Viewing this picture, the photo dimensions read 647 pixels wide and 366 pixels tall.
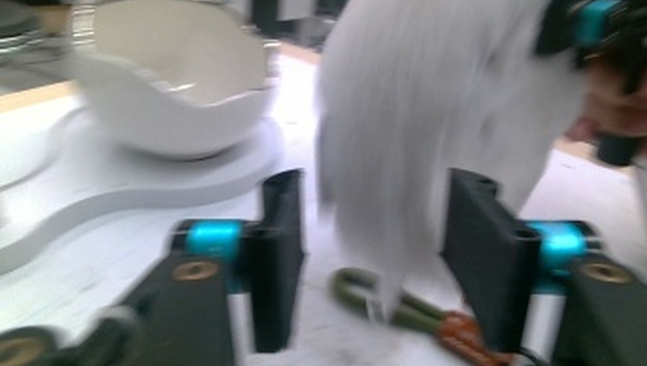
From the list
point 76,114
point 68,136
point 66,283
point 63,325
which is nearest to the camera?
point 63,325

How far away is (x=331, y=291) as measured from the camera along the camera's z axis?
236mm

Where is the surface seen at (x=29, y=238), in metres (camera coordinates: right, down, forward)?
(-0.158, 0.030, 0.224)

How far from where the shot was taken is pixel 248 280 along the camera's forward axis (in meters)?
0.089

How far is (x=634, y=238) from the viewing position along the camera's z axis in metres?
0.333

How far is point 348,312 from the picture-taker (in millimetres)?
225

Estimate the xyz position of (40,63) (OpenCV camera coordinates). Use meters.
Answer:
(-1.416, -0.598, 2.122)

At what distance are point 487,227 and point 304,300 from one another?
0.525ft

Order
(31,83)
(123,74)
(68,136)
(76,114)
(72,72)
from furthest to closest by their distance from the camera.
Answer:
1. (31,83)
2. (76,114)
3. (68,136)
4. (72,72)
5. (123,74)

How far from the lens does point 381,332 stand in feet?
0.711

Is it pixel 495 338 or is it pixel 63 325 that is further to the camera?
pixel 63 325

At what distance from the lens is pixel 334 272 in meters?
0.250

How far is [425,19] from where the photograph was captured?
5.94 inches

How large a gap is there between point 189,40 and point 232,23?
37 mm

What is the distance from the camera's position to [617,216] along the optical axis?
14.22 inches

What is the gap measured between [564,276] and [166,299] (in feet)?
0.234

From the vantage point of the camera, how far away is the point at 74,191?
260 mm

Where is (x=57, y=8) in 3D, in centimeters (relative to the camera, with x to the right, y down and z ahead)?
(-152.9, -100.2, 244.8)

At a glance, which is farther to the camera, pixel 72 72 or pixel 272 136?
pixel 272 136

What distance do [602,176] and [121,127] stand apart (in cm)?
46.2

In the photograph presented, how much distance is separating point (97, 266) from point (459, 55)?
21.3 centimetres

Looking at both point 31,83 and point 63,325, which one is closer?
point 63,325

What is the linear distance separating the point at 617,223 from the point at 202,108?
1.175 ft
